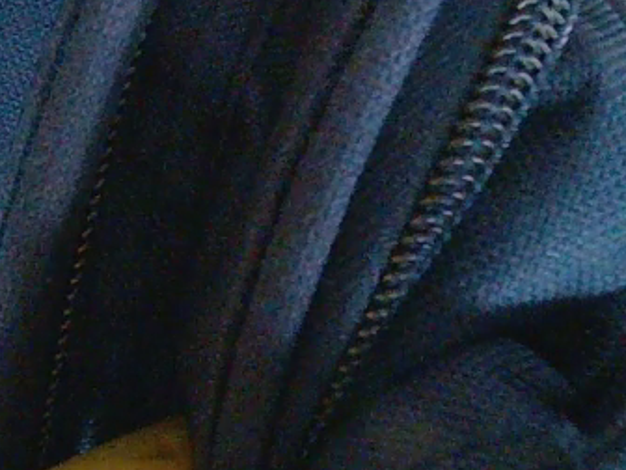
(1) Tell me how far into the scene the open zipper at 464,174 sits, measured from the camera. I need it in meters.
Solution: About 0.067 meters from the camera.
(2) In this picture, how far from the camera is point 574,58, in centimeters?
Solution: 7.1 centimeters from the camera.
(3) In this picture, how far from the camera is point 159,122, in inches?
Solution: Around 3.1 inches.
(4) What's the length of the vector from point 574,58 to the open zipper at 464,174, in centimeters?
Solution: Straight line: 1.6 centimeters.
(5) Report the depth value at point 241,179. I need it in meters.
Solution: I'd estimate 0.073 meters.
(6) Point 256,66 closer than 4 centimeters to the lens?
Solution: no
